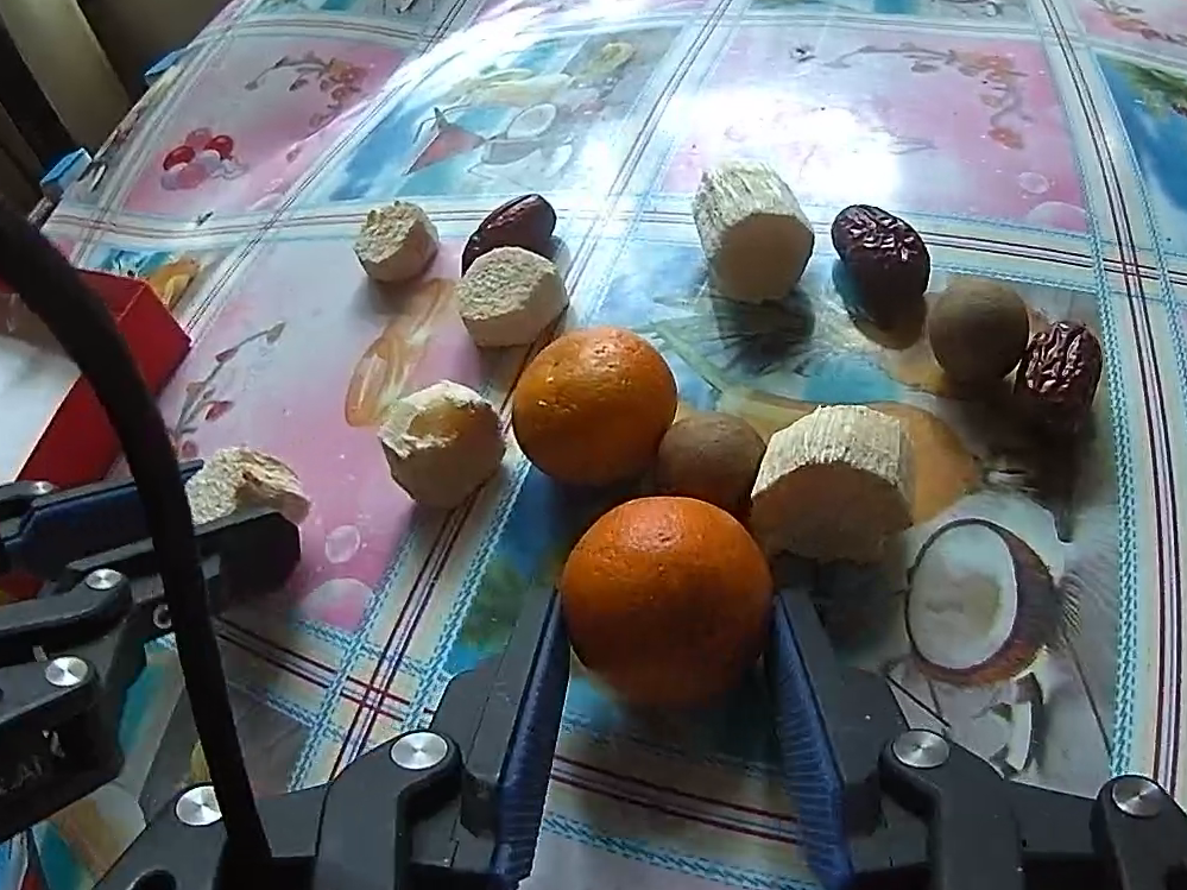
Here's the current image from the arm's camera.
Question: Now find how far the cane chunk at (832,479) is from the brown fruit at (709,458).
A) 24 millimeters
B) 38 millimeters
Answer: A

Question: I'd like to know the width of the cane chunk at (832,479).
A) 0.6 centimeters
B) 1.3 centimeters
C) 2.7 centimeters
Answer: C

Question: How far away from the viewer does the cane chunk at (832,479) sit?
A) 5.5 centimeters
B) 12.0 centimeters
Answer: B

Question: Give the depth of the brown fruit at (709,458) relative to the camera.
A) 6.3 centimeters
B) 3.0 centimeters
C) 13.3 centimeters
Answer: C

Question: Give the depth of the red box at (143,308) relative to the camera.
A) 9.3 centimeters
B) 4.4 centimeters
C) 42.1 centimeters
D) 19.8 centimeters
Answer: D

